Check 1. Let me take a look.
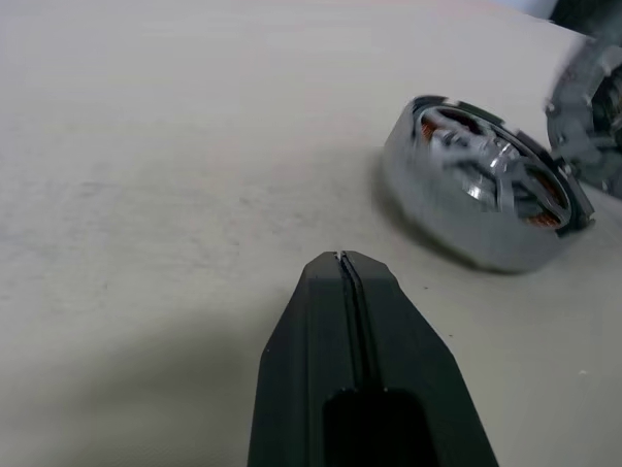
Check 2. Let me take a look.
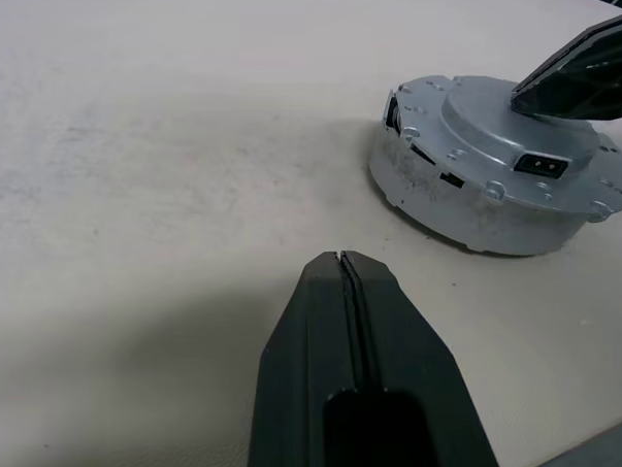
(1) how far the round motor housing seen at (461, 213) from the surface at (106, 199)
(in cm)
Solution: 12.7
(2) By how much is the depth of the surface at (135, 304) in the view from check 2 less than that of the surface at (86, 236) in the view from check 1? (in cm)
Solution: 3.6
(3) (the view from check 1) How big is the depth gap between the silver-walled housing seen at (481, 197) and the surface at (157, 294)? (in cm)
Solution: 2.6
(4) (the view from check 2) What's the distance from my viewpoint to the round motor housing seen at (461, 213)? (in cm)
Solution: 14.2
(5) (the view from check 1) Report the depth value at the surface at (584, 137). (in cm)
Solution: 17.4
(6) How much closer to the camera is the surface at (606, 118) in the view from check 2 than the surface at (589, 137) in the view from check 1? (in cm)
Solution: 2.4
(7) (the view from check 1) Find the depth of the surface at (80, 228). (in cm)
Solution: 15.3
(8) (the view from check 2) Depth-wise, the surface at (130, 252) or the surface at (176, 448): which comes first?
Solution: surface at (176, 448)
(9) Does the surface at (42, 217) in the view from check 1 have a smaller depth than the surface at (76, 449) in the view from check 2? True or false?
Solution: false
